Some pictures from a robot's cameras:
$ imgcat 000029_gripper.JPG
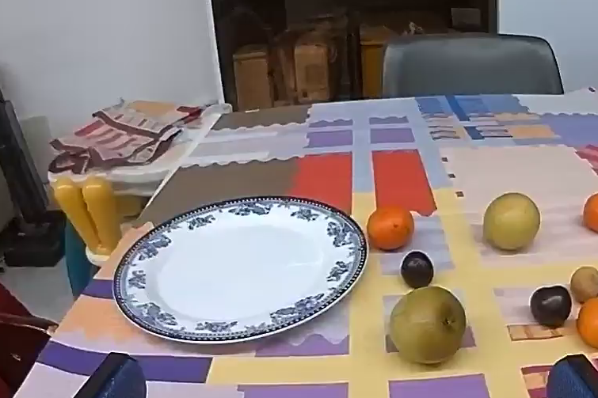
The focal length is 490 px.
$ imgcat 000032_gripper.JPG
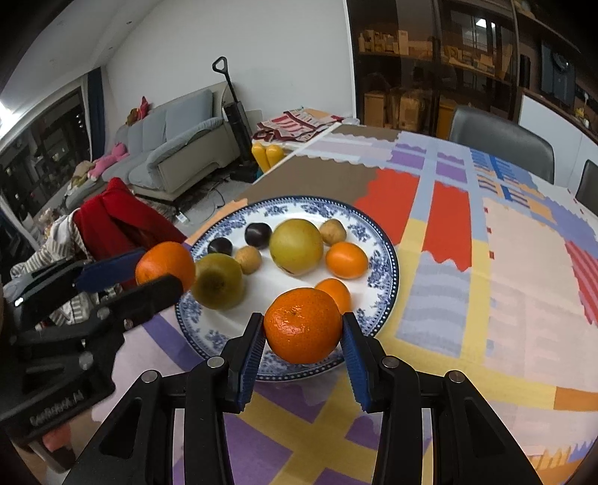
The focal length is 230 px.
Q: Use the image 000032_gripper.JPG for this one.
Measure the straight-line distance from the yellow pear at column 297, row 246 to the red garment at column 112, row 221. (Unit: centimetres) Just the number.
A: 39.1
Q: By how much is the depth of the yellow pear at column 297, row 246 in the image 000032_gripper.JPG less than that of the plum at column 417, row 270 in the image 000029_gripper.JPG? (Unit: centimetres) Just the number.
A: 17.7
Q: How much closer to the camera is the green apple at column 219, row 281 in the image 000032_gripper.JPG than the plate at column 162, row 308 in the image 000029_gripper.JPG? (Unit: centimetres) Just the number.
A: 17.6
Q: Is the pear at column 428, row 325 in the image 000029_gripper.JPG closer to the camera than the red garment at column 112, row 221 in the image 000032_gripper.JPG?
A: yes
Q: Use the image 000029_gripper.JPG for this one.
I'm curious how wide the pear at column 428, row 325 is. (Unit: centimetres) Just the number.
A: 4.9
